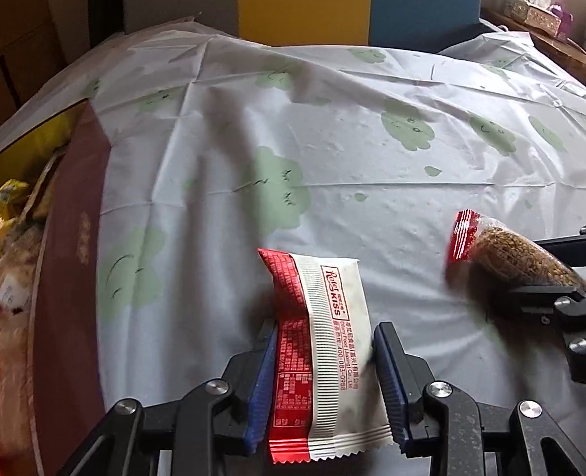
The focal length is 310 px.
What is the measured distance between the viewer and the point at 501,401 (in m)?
0.104

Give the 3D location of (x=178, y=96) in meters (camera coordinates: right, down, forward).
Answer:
(-0.118, -0.142, 0.276)

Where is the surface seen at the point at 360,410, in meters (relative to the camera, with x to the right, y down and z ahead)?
(0.023, 0.061, 0.096)

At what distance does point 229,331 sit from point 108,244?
10.3 cm

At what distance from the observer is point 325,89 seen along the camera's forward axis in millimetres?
264

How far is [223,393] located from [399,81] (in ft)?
1.077

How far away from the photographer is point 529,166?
20.8 centimetres

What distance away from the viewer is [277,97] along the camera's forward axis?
0.848 feet

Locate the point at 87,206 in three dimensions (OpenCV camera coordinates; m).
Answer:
(-0.133, -0.021, 0.167)

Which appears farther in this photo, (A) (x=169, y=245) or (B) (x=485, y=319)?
(A) (x=169, y=245)

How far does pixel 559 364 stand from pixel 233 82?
0.350 meters

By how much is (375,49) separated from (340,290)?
1.234 ft

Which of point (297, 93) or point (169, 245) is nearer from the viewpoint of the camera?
point (169, 245)

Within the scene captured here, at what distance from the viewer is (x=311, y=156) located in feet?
0.681

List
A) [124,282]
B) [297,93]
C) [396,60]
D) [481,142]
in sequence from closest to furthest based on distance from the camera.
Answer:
[124,282], [481,142], [297,93], [396,60]

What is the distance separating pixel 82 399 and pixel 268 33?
3.045 ft

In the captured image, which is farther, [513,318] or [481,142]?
[481,142]

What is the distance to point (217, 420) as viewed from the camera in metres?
0.067

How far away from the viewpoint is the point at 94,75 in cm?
35.7

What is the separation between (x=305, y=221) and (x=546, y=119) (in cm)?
35.6

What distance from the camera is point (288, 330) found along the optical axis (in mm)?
107

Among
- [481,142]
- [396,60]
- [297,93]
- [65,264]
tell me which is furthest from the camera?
[396,60]

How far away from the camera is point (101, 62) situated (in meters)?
0.456
